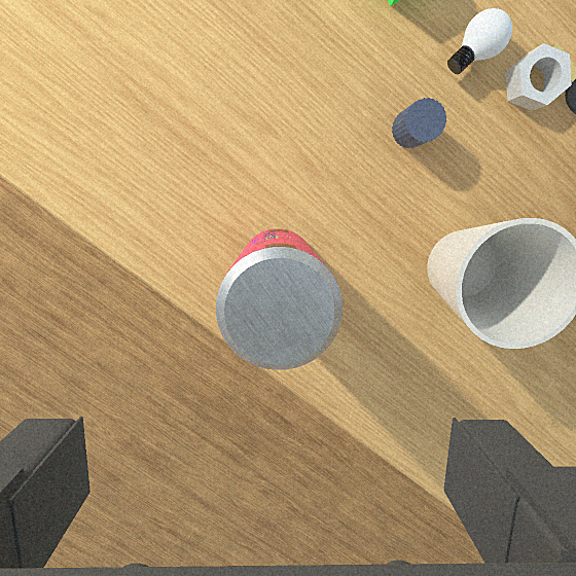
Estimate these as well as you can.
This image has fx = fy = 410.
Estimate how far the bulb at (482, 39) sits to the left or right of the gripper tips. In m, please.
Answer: 0.129 metres right
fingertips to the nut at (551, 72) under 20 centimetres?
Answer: no
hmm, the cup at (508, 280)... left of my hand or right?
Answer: right
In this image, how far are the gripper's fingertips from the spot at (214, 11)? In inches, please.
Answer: 10.8 inches
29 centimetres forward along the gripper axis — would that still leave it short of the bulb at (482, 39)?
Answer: no
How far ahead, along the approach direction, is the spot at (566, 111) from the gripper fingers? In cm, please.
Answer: 20.5 centimetres
